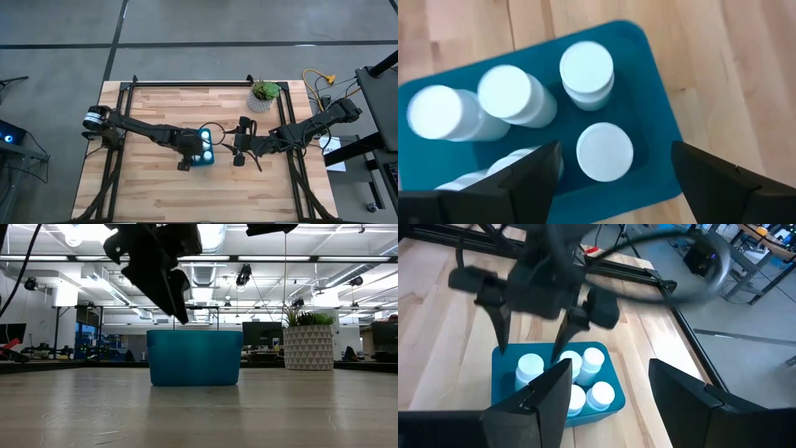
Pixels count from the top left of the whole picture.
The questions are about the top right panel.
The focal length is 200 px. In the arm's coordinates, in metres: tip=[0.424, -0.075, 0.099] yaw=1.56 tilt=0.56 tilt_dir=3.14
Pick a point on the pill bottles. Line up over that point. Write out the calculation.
Pill bottles: at (586, 62)
Spot straight below the gripper: (614, 150)
Offset right in the image ≈ -0.018 m
Offset up in the image ≈ 0.057 m
Image right, in the arm's axes = (cos(yaw), sin(yaw)) = (cos(1.56), sin(1.56)) = (0.011, 1.000)
Image up, in the arm's axes = (-sin(yaw), cos(yaw)) = (-1.000, 0.011)
Move = offset right × image right + offset up × image up = -0.018 × (0.011, 1.000) + 0.057 × (-1.000, 0.011) = (-0.057, -0.017) m
Goal = tip + move = (0.424, -0.075) + (-0.057, -0.017) = (0.367, -0.092) m
Length of the move = √((-0.057)² + (-0.017)²) = 0.059 m
Lined up before the move (within 0.02 m)? 0.059 ≥ 0.02, so no
